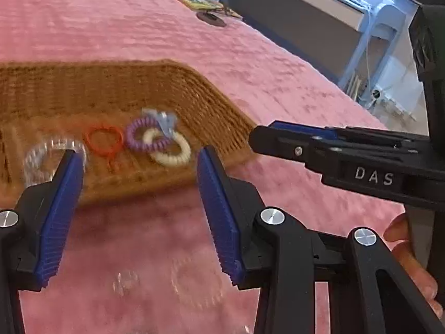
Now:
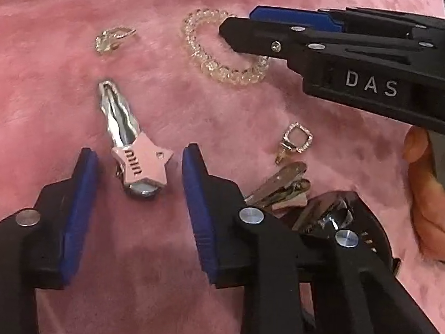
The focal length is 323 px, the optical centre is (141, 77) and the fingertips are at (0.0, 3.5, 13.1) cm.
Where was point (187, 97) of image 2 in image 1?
[171, 321]
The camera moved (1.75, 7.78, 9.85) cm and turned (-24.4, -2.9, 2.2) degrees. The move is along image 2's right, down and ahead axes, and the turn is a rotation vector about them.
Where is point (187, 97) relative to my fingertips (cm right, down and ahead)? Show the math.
Match in image 1: (171, 321)
Lens distortion: too large to triangulate
Estimated depth ≈ 15.0 cm
Right of the camera = (x - centre x) · depth / focal length = (187 - 141) · 15.0 / 323 = 2.1 cm
Down from the camera = (y - centre y) · depth / focal length = (97 - 77) · 15.0 / 323 = 0.9 cm
From the fingertips = (right, down, depth) - fingertips = (2.1, 0.9, 15.0) - (0.0, 3.5, 13.1) = (2.1, -2.6, 1.9) cm
If I closed now, would that point be between the fingertips? no
